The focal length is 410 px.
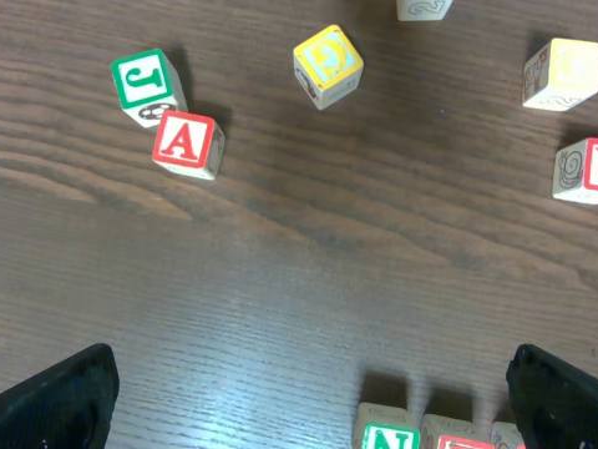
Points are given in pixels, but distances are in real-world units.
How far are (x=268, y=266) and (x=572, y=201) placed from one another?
7.61 inches

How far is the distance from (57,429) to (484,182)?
24.4 centimetres

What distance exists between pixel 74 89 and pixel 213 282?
6.05 inches

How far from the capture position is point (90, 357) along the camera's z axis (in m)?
0.088

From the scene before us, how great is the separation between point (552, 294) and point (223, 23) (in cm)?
26.9

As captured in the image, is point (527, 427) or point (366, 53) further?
point (366, 53)

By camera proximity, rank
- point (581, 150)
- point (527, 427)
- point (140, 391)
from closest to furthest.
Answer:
point (527, 427) < point (581, 150) < point (140, 391)

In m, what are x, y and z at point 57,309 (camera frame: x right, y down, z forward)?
(-0.148, 0.053, 0.251)

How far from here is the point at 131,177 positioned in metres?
0.256

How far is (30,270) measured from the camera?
25.3 cm

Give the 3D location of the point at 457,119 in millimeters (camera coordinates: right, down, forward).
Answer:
(101, -66, 252)

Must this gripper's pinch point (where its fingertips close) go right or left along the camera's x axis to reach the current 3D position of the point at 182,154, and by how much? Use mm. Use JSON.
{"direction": "left", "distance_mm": 65}

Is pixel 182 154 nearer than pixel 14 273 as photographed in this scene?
Yes

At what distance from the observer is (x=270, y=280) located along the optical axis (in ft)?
0.813

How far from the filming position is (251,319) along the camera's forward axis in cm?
24.6

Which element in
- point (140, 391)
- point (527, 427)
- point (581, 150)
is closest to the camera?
point (527, 427)

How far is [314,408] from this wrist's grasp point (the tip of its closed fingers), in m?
0.165

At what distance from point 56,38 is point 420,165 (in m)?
0.248

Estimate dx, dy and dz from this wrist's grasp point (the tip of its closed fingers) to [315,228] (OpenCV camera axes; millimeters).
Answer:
(9, -31, 154)

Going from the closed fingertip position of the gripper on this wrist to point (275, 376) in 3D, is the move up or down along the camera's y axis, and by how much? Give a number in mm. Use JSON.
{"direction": "down", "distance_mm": 57}

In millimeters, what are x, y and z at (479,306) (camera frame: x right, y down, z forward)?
(110, 50, 243)

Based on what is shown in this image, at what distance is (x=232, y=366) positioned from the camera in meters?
0.244

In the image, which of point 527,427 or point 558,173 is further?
point 558,173

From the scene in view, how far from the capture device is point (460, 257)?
9.66 inches

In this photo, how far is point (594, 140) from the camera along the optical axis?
0.219 m

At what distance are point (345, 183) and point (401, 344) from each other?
0.104m

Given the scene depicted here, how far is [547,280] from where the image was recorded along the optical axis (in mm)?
243
